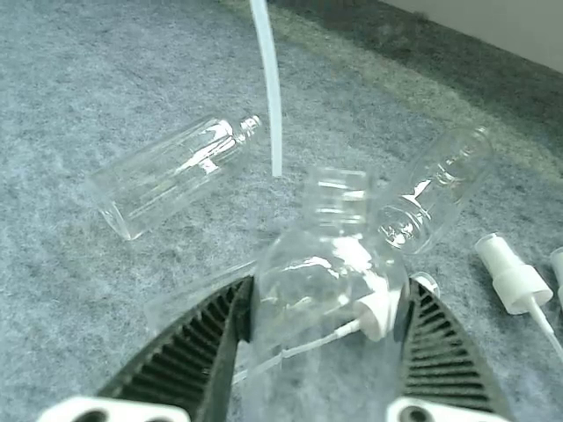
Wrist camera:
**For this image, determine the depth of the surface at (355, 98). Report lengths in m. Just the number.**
0.327

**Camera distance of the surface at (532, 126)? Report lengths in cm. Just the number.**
31.8

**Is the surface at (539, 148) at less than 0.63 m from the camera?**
yes

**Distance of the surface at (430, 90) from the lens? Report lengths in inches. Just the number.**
13.5

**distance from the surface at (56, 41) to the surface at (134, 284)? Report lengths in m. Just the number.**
0.272

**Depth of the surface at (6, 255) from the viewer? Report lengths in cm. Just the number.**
21.3

